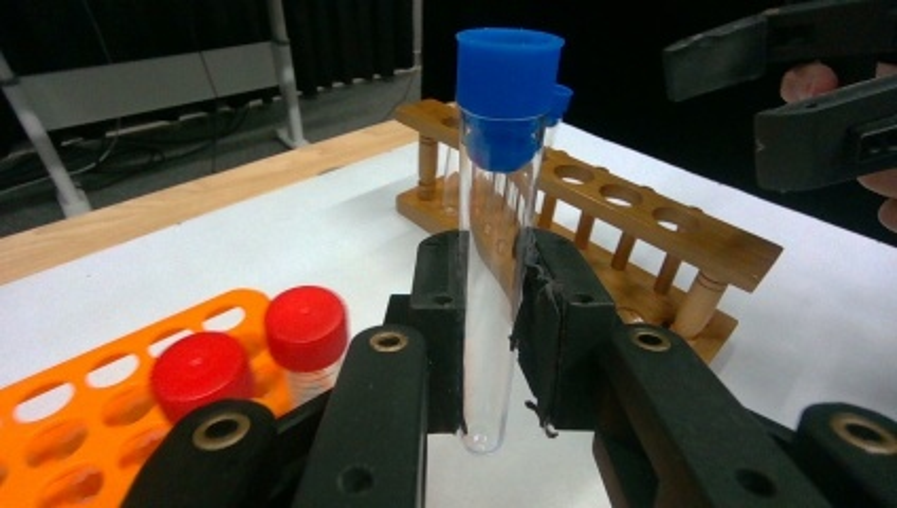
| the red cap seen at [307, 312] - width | 2 centimeters. |
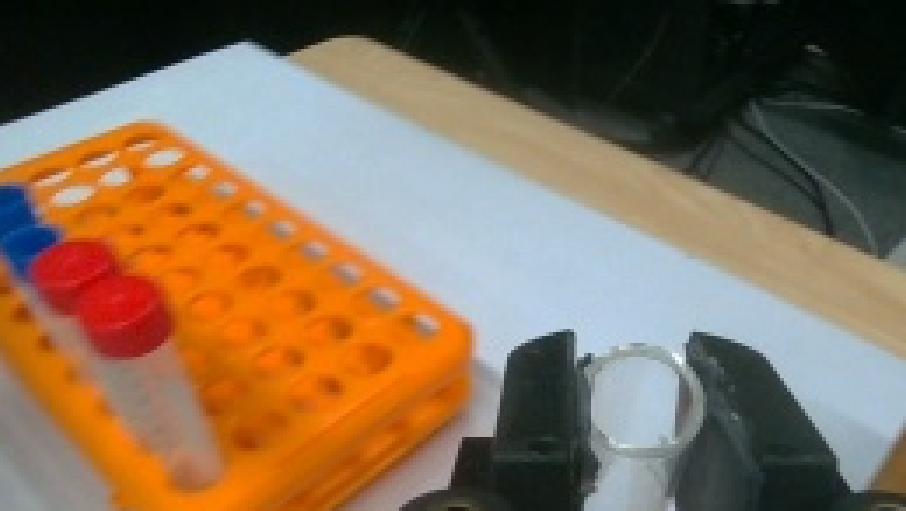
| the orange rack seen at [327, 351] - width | 13 centimeters. |
